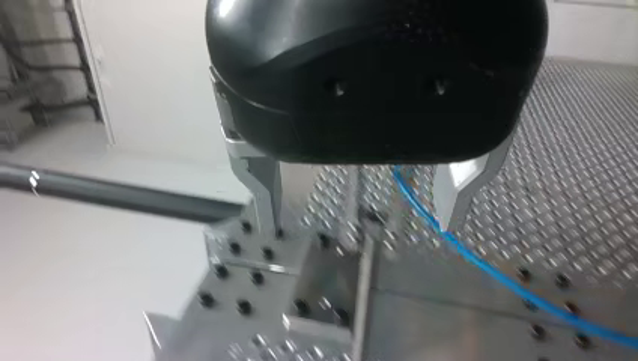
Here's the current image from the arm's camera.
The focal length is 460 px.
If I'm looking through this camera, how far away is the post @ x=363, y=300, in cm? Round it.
35 centimeters.

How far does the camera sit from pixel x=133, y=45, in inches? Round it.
64 inches.

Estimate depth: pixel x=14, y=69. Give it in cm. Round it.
192 centimeters.

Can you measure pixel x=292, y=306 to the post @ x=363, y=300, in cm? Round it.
6 centimeters.

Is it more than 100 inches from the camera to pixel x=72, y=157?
No.

